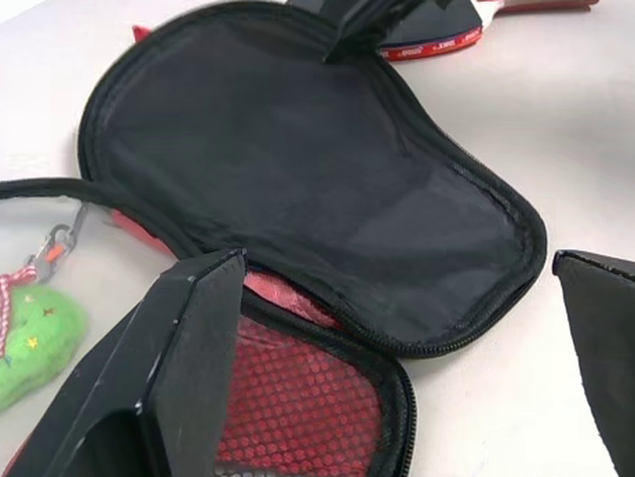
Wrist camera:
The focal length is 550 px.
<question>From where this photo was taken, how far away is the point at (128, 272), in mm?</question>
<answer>271 millimeters</answer>
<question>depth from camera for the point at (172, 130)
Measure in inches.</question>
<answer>12.6 inches</answer>
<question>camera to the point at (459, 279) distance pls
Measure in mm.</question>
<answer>245 millimeters</answer>
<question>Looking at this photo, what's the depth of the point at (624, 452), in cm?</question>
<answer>7.6 centimeters</answer>
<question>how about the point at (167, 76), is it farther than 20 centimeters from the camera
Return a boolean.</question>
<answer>true</answer>
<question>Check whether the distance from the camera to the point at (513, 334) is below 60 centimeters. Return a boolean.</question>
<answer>true</answer>
